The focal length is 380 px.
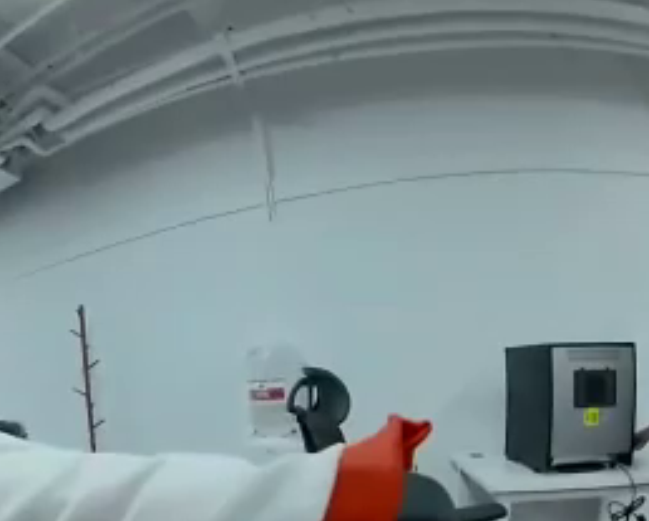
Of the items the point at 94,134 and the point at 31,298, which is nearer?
the point at 31,298

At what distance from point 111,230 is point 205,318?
902 millimetres

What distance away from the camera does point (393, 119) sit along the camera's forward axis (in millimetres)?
2294

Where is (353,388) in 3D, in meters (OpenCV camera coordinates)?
(0.167, 0.615, 1.905)

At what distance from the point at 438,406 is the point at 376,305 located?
57.0cm

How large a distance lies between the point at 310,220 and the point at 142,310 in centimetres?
109.0

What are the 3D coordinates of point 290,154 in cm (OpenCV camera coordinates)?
(-16.8, -59.1, 228.5)

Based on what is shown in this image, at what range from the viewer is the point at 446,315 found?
1984 mm

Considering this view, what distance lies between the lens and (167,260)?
85.34 inches

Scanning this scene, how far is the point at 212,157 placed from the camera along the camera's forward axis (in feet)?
7.634

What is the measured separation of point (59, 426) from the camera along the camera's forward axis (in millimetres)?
1902

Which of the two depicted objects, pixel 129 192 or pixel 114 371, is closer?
pixel 114 371

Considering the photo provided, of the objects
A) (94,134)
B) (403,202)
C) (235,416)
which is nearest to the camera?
(235,416)

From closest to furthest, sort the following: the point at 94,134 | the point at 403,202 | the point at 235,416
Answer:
the point at 235,416
the point at 403,202
the point at 94,134

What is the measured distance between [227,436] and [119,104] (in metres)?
1.938

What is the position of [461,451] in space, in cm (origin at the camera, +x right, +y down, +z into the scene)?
(72.1, 85.0, 179.3)

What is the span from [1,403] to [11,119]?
2.057 m

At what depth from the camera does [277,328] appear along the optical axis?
2.013 meters

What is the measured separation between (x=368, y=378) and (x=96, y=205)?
2.013 metres

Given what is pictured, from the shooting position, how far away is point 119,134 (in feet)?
8.049

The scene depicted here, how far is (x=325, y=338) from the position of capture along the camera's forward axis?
1.986 meters

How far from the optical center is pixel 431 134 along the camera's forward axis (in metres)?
2.251

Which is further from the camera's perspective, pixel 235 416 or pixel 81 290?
pixel 81 290
